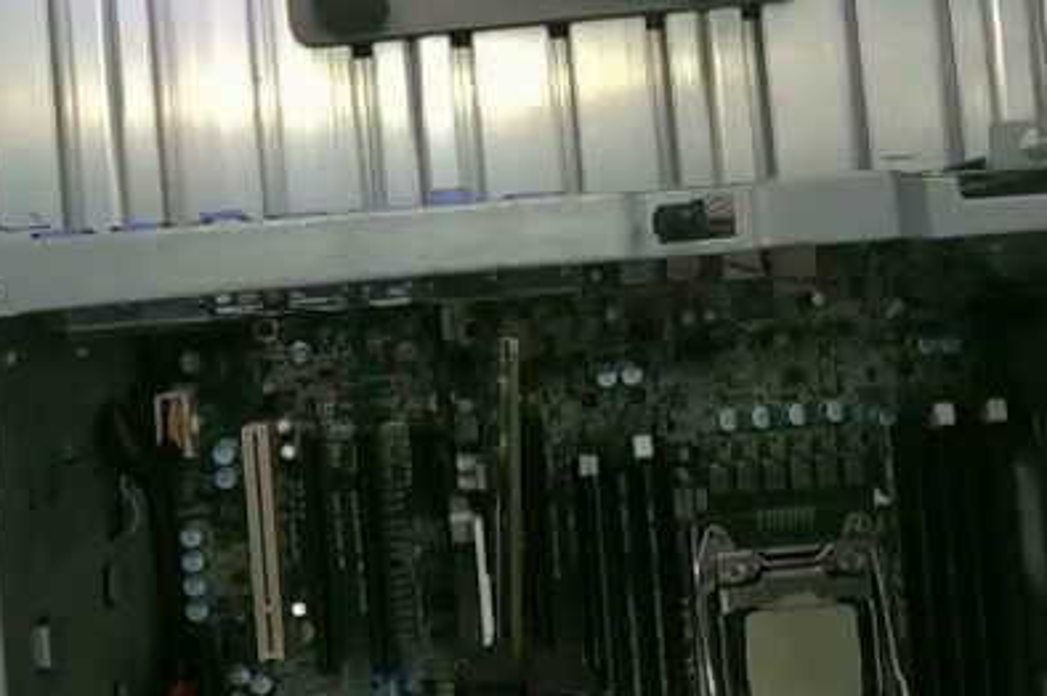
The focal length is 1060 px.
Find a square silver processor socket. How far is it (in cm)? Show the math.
Pixel: (790, 649)
Endpoints: (745, 658), (862, 658)
Apparent span = 862 − 745 = 117 px
Physical span ≈ 4.5 cm
Depth = focal length × physical span / apparent span = 1060 × 4.5 / 117 = 40.8 cm
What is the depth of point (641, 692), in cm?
39.6
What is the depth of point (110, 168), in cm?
41.8
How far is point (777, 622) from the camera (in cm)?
39.3
